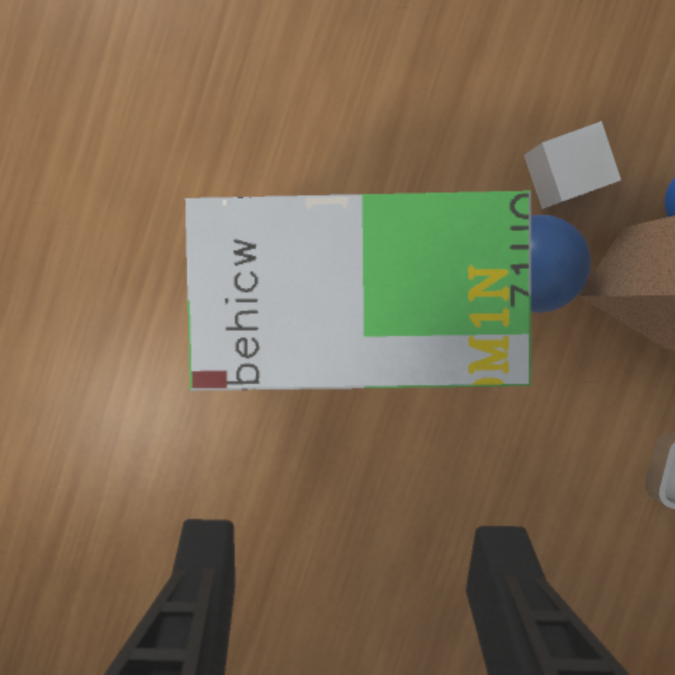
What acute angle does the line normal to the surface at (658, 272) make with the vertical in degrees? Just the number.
90
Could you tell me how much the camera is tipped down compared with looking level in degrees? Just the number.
86
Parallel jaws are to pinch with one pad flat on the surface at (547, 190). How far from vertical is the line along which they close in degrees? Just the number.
90
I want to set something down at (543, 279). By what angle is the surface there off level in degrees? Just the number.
23
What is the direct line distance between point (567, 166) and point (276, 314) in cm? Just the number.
21.5
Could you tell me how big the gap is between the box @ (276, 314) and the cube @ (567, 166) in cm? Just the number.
6.2
